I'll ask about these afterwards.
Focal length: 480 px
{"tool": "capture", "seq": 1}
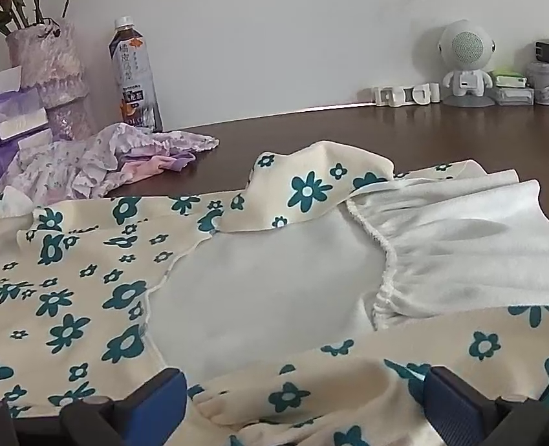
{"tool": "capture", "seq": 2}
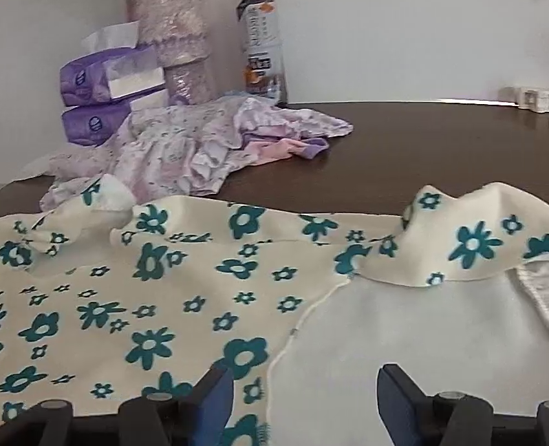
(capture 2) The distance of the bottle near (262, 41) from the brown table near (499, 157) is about 40 cm.
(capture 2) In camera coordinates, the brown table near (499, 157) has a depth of 46 cm.
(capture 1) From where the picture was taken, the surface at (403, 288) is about 22 cm away.
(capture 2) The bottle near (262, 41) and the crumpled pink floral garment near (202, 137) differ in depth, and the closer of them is the crumpled pink floral garment.
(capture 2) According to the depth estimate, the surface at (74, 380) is 24 cm from the camera.
